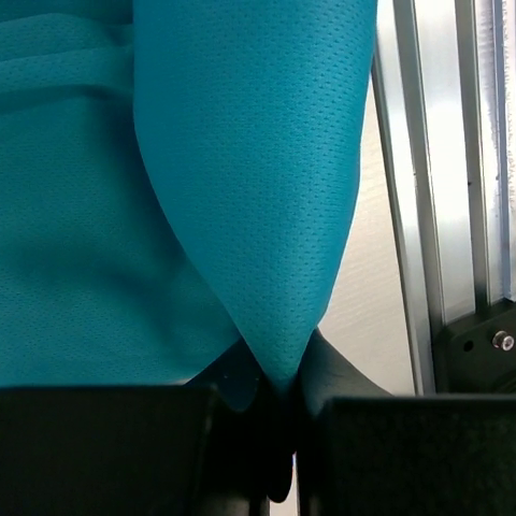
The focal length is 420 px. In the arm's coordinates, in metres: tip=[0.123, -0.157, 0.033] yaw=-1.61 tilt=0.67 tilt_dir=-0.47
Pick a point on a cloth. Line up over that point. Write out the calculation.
Cloth: at (259, 215)
Where the gripper would land: (258, 284)
Error right in the image: about -0.018 m
Error up in the image: about 0.042 m
Image right, in the arm's axes = (cos(yaw), sin(yaw)) = (cos(-1.61), sin(-1.61)) = (-0.039, -0.999)
Image up, in the arm's axes = (-sin(yaw), cos(yaw)) = (0.999, -0.039)
Move = error right * image right + error up * image up = -0.018 * (-0.039, -0.999) + 0.042 * (0.999, -0.039) = (0.043, 0.016) m
New position = tip + move = (0.123, -0.157) + (0.043, 0.016) = (0.166, -0.141) m
Distance to move = sqrt(0.043^2 + 0.016^2) = 0.046 m
Lined up to begin with (within 0.02 m)? 0.046 >= 0.02, so no
